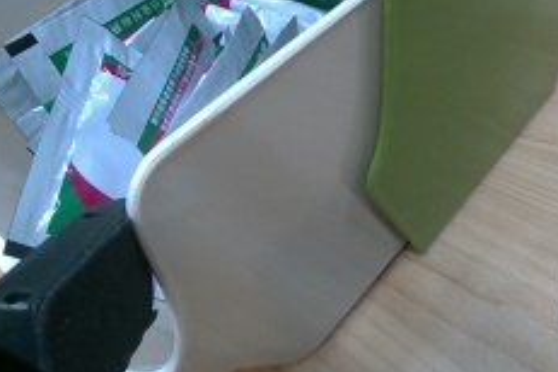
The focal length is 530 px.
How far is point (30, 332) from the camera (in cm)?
6.1
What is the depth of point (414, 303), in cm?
18.8
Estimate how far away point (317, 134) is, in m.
0.104
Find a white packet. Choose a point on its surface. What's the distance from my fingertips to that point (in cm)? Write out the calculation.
Where the fingertips would meet: at (347, 242), depth ≈ 11.2 cm
White packet: at (172, 64), depth ≈ 17.3 cm
Ahead = object depth − fingertip depth = 17.3 − 11.2 = 6.1 cm
Right of the fingertips ≈ -5.3 cm
Down from the fingertips ≈ -5.5 cm
Distance = √(ahead² + right² + down²) = √(6.1² + (-5.3)² + (-5.5)²) = 9.8 cm
